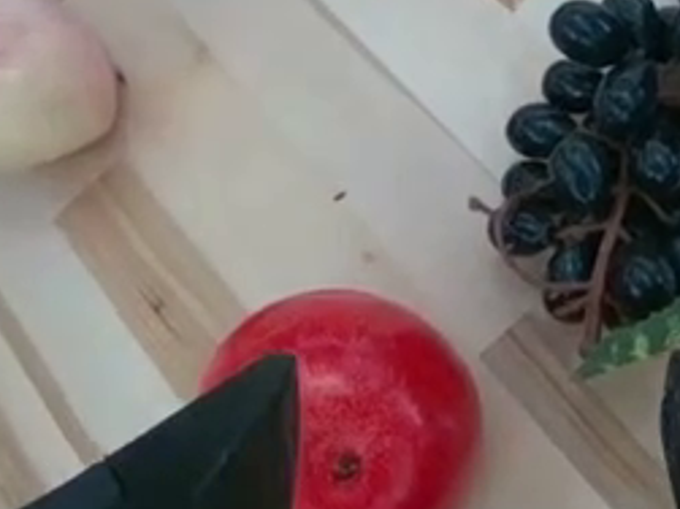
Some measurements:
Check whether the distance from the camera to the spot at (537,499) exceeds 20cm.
yep
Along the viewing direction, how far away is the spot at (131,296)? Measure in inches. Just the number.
13.1
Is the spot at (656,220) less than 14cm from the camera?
nope
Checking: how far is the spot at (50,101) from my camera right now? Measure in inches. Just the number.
12.2
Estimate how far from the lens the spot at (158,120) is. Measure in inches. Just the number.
13.5
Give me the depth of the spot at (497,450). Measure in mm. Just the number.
274
